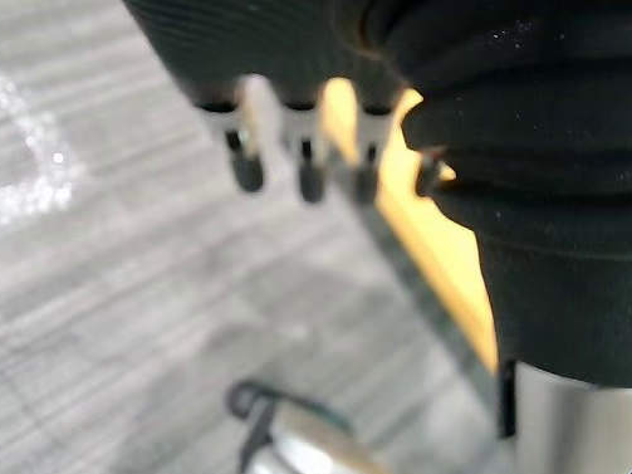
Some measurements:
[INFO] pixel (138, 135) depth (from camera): 602 millimeters.
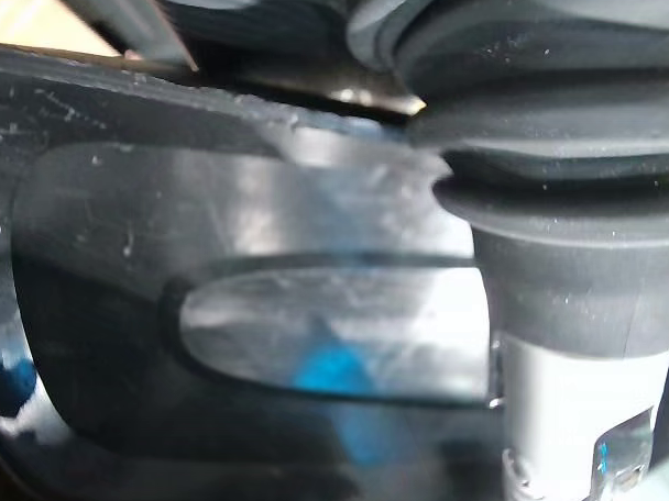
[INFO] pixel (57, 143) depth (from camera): 157 millimeters.
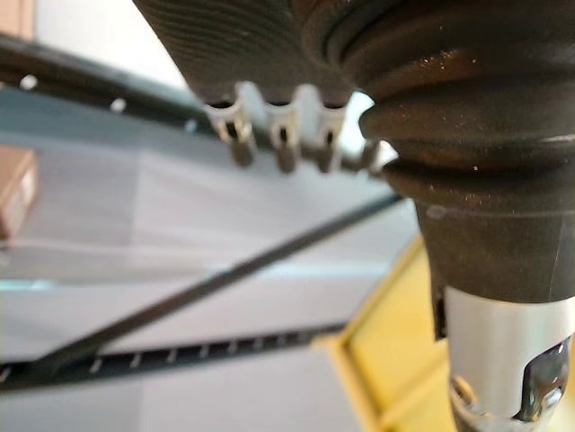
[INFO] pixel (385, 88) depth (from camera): 66 millimeters.
